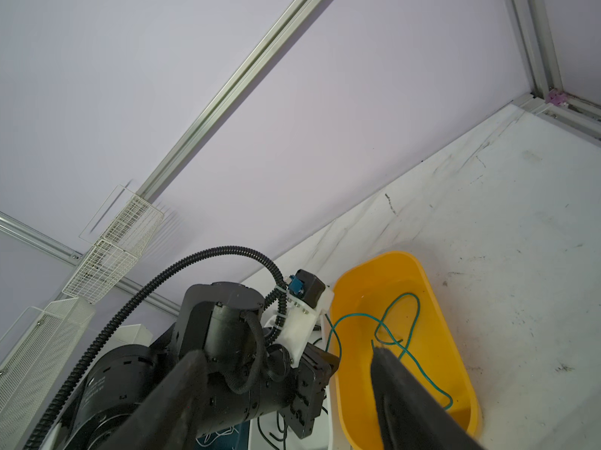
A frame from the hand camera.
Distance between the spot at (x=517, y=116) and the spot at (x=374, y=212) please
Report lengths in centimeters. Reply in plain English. 29.9 centimeters or so.
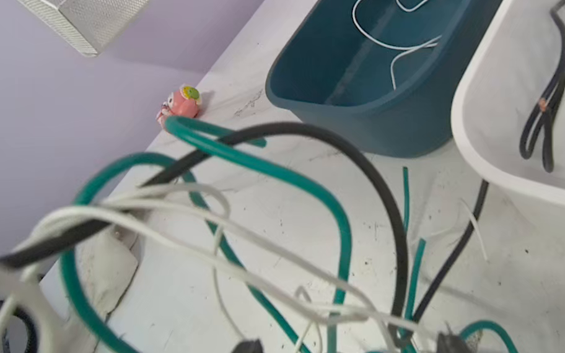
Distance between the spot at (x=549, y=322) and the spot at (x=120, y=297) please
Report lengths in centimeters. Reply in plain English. 36.1 centimeters or so.
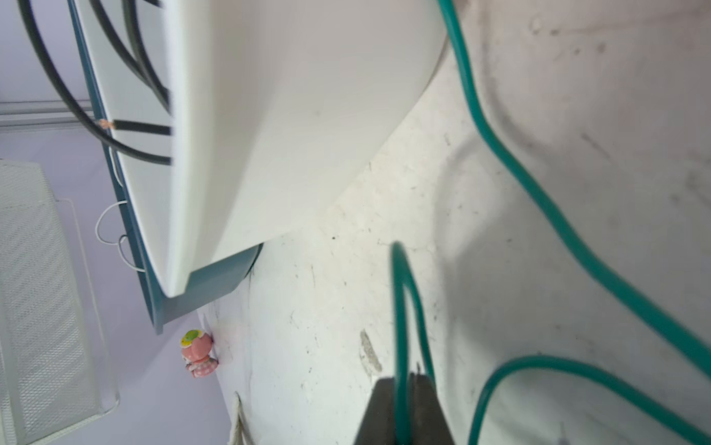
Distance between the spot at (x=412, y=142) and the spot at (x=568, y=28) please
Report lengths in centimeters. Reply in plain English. 5.2 centimeters or so.
